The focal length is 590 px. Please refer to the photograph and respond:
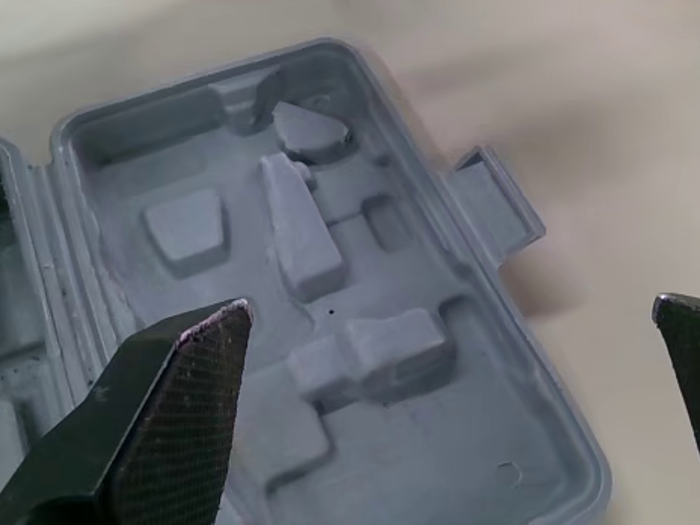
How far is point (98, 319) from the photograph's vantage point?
0.193m

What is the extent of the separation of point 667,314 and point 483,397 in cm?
10.0

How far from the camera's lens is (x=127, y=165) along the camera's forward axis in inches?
9.17

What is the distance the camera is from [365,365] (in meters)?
0.184

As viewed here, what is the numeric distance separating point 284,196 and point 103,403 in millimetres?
153

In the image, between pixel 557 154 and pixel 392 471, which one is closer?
pixel 392 471

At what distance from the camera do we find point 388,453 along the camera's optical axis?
18.2 centimetres

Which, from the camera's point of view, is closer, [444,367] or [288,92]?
[444,367]

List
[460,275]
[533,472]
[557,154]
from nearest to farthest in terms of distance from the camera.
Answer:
[533,472] → [460,275] → [557,154]

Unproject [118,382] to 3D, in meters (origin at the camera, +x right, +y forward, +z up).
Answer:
(-0.027, 0.071, -0.014)

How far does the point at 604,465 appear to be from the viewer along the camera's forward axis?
0.160 m

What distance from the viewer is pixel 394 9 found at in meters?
0.275

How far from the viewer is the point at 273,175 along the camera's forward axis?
0.219 m

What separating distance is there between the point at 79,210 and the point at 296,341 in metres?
0.088

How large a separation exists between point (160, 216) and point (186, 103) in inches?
1.83

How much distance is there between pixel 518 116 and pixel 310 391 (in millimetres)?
143

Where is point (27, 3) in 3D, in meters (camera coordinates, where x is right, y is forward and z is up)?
(-0.144, 0.281, 0.116)

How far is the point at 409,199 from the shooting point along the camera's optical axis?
21.8 cm

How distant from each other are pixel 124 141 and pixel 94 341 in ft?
0.273

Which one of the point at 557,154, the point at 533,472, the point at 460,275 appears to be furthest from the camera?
the point at 557,154

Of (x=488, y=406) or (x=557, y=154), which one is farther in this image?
(x=557, y=154)

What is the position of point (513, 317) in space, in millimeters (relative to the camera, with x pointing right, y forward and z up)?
(52, 184, -17)

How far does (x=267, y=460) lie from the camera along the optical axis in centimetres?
18.0
